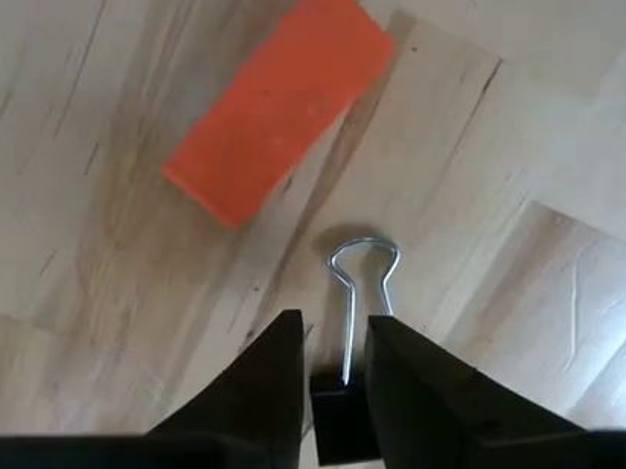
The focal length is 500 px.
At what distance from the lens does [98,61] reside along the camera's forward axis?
91 mm

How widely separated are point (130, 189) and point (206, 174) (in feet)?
0.053

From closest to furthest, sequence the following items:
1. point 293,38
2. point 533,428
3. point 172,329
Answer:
point 533,428 → point 293,38 → point 172,329

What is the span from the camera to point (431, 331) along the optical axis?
0.385 feet

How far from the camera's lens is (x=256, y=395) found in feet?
0.218

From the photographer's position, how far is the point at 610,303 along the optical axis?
0.119 m

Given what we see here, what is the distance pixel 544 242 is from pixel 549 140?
0.023m

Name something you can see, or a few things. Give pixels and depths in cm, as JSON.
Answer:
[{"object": "small black clip", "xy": [340, 414], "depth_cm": 11.7}]

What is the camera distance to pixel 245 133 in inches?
3.79

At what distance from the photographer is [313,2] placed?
0.089 meters

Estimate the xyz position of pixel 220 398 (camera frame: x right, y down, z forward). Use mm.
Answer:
(-13, 22, 65)

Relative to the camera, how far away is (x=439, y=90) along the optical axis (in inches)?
3.86

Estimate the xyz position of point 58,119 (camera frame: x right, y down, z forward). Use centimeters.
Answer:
(-4.9, -2.2, 9.3)

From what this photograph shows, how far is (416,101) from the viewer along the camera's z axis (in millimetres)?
98

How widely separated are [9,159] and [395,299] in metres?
0.086

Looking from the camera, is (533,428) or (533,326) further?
(533,326)

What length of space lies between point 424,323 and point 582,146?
0.051 metres

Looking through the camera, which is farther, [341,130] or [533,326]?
[533,326]
